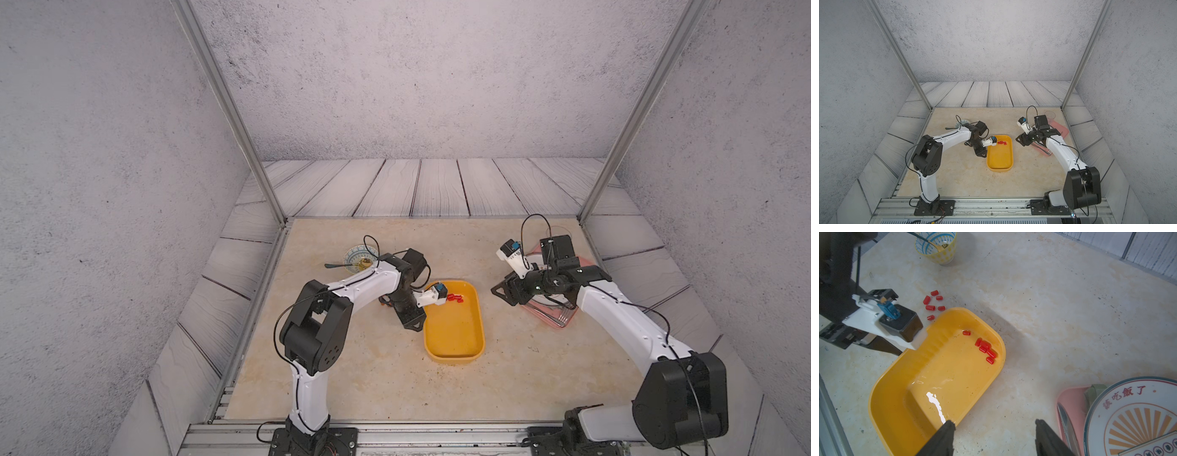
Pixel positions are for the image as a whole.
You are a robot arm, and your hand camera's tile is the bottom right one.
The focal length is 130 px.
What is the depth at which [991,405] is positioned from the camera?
252 mm

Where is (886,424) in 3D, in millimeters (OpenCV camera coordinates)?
(-193, 121, 221)

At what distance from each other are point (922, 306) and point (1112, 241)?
51.4cm

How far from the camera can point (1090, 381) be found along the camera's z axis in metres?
0.24

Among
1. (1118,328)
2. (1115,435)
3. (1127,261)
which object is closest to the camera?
(1115,435)

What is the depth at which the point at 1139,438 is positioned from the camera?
0.19m

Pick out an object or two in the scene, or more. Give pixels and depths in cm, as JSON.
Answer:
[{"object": "pink tray", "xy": [1074, 401], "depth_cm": 22.7}, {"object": "printed plate", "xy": [1129, 416], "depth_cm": 19.8}]

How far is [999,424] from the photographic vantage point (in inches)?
9.46

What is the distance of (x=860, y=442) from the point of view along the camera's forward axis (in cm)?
27.2

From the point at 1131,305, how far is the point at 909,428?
0.52 meters

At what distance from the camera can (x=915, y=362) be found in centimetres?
26.8

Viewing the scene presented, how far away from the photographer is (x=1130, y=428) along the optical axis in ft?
0.64

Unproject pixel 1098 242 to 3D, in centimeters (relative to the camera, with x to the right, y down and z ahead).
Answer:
(27.3, -26.7, 33.2)

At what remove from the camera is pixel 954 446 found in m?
0.24

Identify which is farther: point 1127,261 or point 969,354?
point 1127,261

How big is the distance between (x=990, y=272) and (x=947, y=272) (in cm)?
13.1

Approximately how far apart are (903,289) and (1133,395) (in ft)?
1.91

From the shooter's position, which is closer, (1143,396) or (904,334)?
(904,334)
